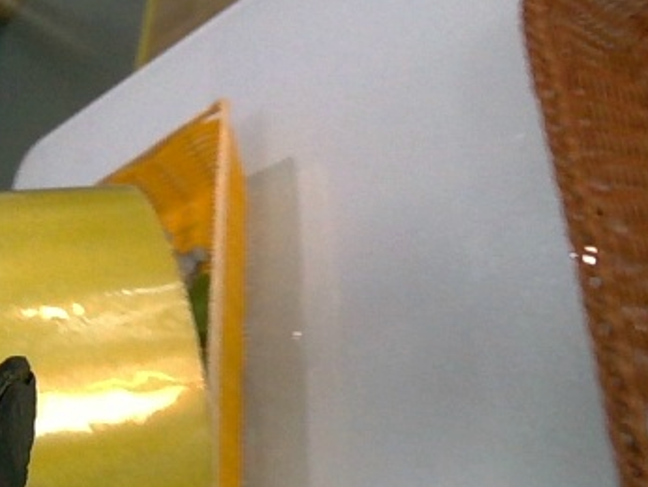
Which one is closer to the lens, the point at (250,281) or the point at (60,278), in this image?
The point at (60,278)
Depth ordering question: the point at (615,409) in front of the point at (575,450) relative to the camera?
Yes
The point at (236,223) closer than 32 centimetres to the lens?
No
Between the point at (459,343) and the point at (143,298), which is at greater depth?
The point at (459,343)
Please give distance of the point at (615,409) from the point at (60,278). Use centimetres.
23 centimetres
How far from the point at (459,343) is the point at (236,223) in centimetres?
21 centimetres
